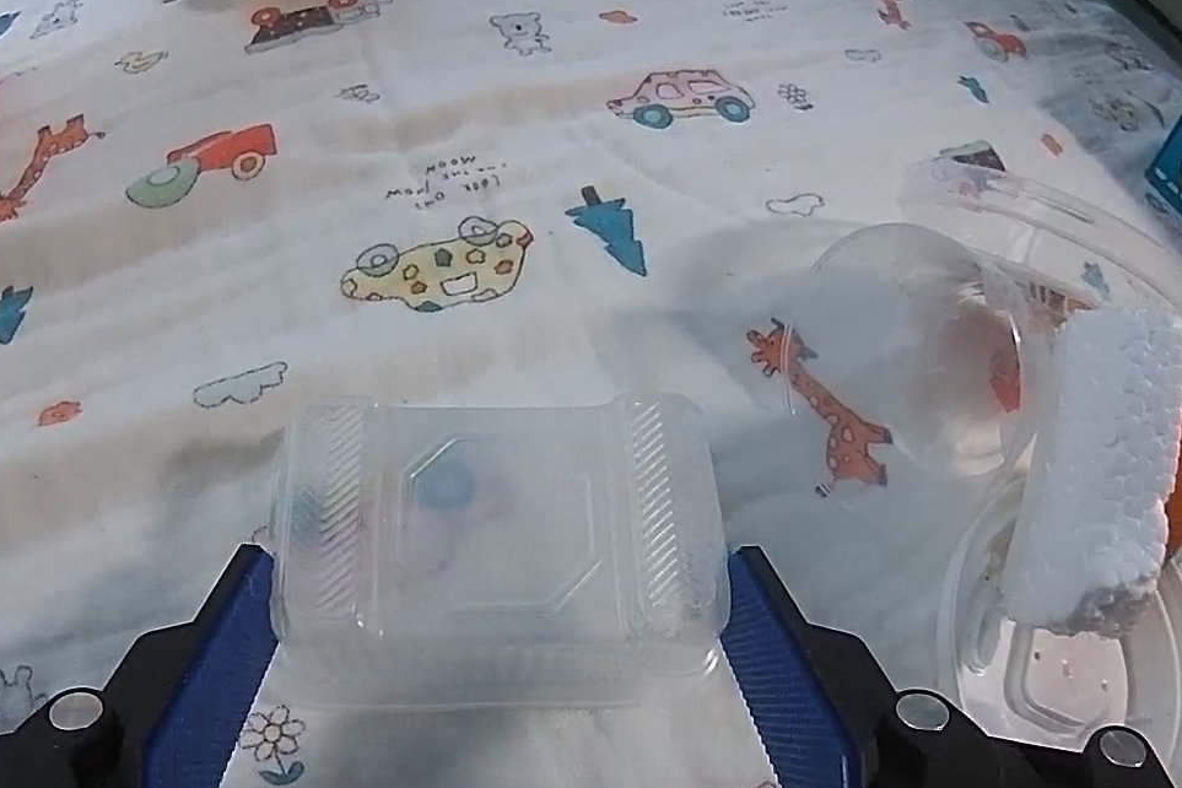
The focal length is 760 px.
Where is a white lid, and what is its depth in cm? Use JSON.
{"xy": [458, 557], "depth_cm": 11.6}
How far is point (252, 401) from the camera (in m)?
0.165
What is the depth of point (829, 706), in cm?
7.6
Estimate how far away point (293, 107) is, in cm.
22.2
